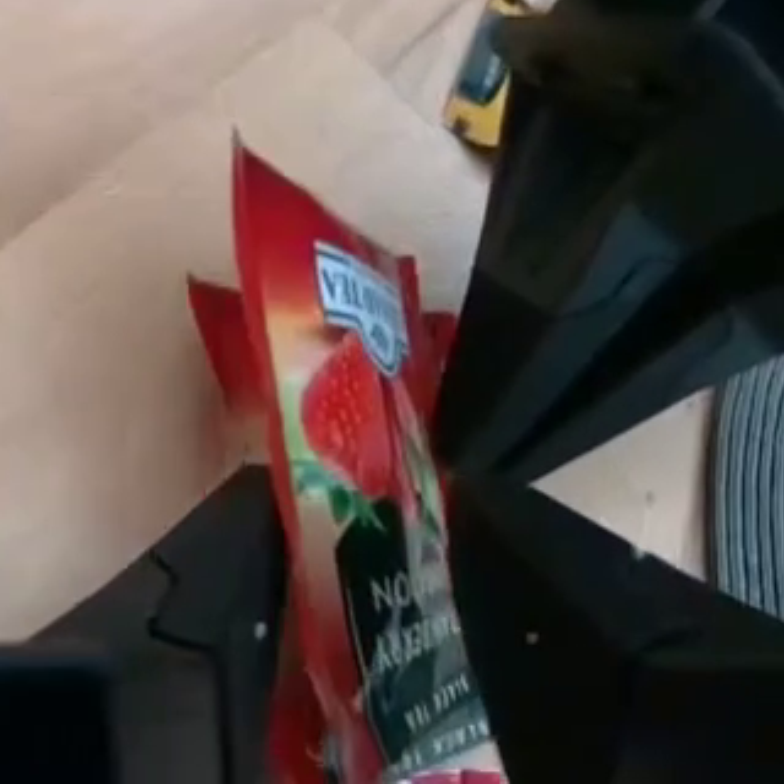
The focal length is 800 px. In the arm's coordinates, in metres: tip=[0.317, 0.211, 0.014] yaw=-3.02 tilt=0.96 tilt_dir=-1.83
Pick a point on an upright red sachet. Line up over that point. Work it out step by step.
Upright red sachet: pixel (358, 491)
Spot straight below the gripper: (342, 492)
Offset right in the picture ≈ 0.004 m
Offset up in the picture ≈ 0.002 m
Picture right, in the arm's axes = (cos(yaw), sin(yaw)) = (cos(-3.02), sin(-3.02)) = (-0.993, -0.121)
Picture up, in the arm's axes = (-sin(yaw), cos(yaw)) = (0.121, -0.993)
Move = offset right × picture right + offset up × picture up = 0.004 × (-0.993, -0.121) + 0.002 × (0.121, -0.993) = (-0.004, -0.002) m
New position = tip + move = (0.317, 0.211) + (-0.004, -0.002) = (0.313, 0.209) m
Distance to move = √((-0.004)² + (-0.002)²) = 0.004 m
Lined up already (within 0.02 m)? 0.004 < 0.02, so yes
